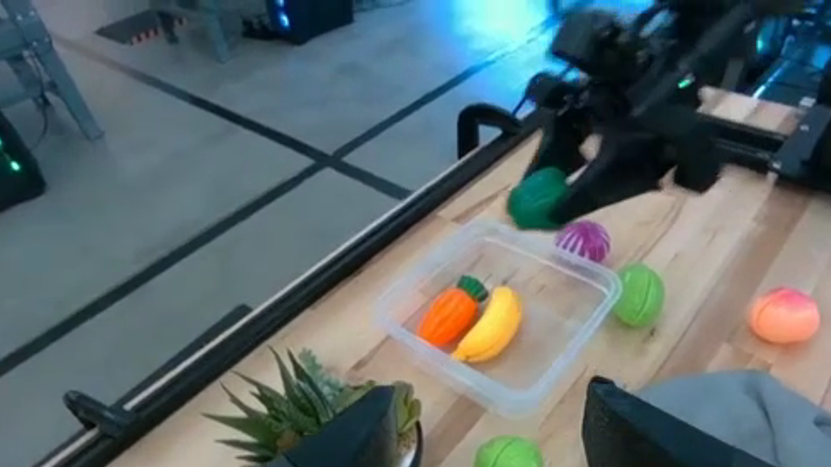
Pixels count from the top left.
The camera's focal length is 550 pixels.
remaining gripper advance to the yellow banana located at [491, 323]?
Roughly 37.5 cm ahead of the tips.

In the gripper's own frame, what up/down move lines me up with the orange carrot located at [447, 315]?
The gripper's vertical error to the orange carrot located at [447, 315], expressed in its own frame, is 12.3 cm down.

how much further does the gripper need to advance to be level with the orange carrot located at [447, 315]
That'd be 38.5 cm.

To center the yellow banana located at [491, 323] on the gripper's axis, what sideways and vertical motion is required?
The in-plane displacement from the gripper axis to the yellow banana located at [491, 323] amounts to 4.0 cm to the right and 12.8 cm down.

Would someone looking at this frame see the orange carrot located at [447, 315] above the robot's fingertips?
Yes.

